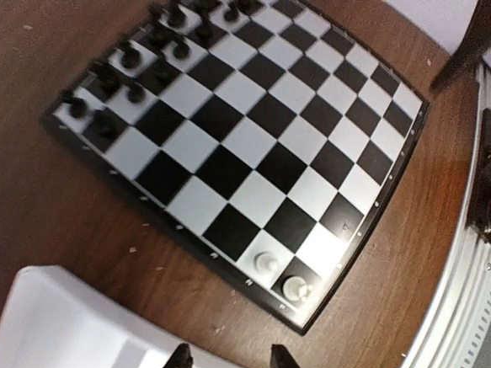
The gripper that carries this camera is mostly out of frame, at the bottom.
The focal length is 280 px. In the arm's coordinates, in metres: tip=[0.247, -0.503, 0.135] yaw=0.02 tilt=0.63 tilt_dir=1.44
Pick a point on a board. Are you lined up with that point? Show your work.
Board: at (265, 153)
Spot straight below the gripper: (215, 309)
Error right in the picture ≈ 0.035 m
Error up in the picture ≈ 0.118 m
Picture right, in the arm's axes = (cos(yaw), sin(yaw)) = (cos(0.02), sin(0.02)) = (1.000, 0.020)
Picture up, in the arm's axes = (-sin(yaw), cos(yaw)) = (-0.020, 1.000)
Move = error right × picture right + error up × picture up = 0.035 × (1.000, 0.020) + 0.118 × (-0.020, 1.000) = (0.033, 0.119) m
New position = tip + move = (0.247, -0.503) + (0.033, 0.119) = (0.280, -0.384) m
Distance to move = √(0.033² + 0.119²) = 0.123 m
Lined up (within 0.02 m)? 0.123 ≥ 0.02, so no
